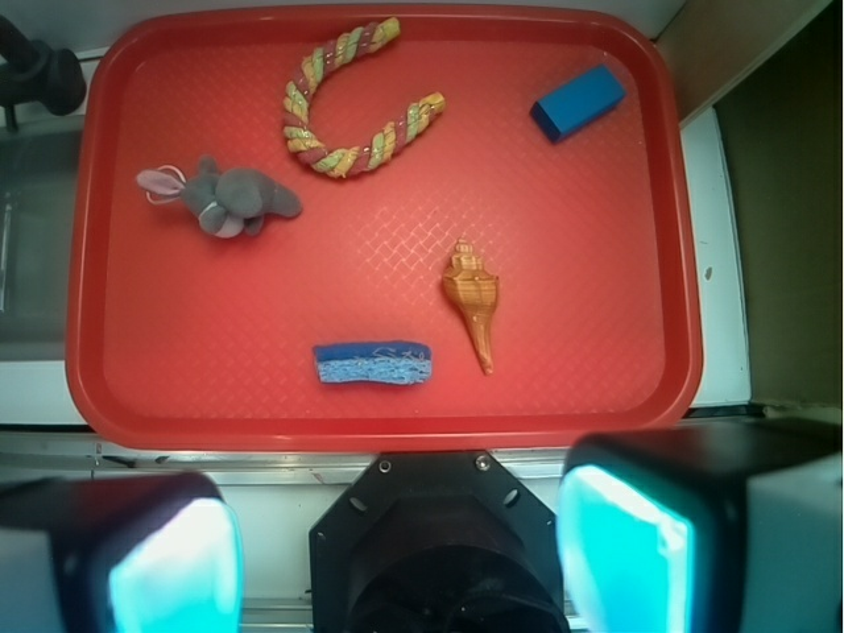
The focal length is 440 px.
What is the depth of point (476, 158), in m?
0.302
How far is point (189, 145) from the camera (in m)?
0.299
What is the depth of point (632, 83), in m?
0.314
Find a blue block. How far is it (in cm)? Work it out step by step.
Position in the image: (579, 100)
Edges: (566, 83), (590, 121)
Span in the image = sqrt((590 - 566)**2 + (121 - 83)**2) = 45 px
True span ~ 3.2 cm
Depth = focal length * true span / span in the image = 440 * 3.2 / 45 = 31.3 cm
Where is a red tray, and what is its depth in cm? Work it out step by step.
Position in the image: (396, 427)
Edges: (74, 228), (690, 228)
Span in the image = 690 - 74 = 616 px
True span ~ 41.7 cm
Depth = focal length * true span / span in the image = 440 * 41.7 / 616 = 29.8 cm
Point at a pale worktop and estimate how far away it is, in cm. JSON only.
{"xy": [719, 264], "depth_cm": 30.4}
